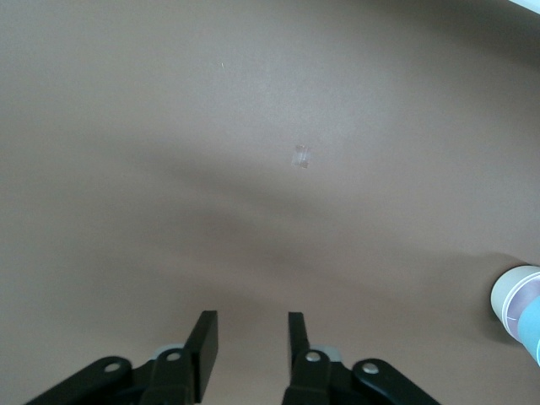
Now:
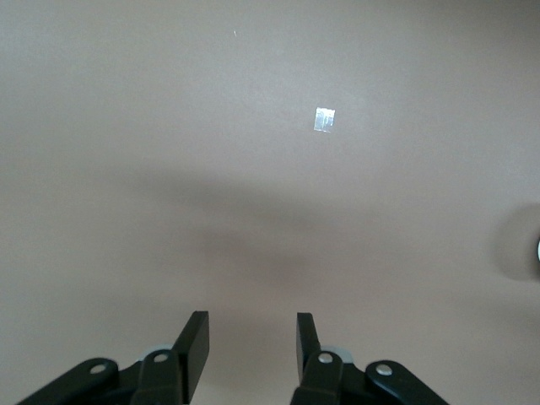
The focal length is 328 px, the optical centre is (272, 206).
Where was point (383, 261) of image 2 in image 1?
[345, 294]
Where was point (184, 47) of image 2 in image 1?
[172, 72]
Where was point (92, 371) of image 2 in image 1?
on the gripper
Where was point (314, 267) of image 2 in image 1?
[278, 293]
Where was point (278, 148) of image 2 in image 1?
[254, 178]
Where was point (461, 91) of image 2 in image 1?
[433, 143]
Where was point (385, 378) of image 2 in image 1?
on the gripper
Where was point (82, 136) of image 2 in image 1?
[63, 146]
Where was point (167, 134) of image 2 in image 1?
[148, 153]
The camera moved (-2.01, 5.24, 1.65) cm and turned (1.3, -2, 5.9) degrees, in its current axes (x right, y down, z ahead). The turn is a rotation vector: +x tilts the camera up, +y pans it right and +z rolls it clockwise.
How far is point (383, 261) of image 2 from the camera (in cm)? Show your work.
Match in image 1: (345, 294)
Lens distortion: small
Without the rotation = (345, 294) rotated by (-1.3, 2, -5.9) degrees = (367, 294)
Disparity in y = 294 − 261 = 33 px
Pixels from centre = 294 − 206 = 88 px
Depth = (focal length × move down − pixels from centre × move ahead) ÷ disparity = (328 × 5.24 − 88 × 1.65) ÷ 33 = (1718.72 − 145.2) ÷ 33 = 1573.52 ÷ 33 = 47.7 cm
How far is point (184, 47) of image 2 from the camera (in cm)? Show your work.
Match in image 1: (172, 72)
Lens distortion: small
Without the rotation = (172, 72) rotated by (-1.3, 2, -5.9) degrees = (173, 92)
Disparity in y = 92 − 47 = 45 px
Pixels from centre = 92 − 206 = -114 px
Depth = (focal length × move down − pixels from centre × move ahead) ÷ disparity = (328 × 5.24 − (-114) × 1.65) ÷ 45 = (1718.72 − (-188.1)) ÷ 45 = 1906.82 ÷ 45 = 42.4 cm
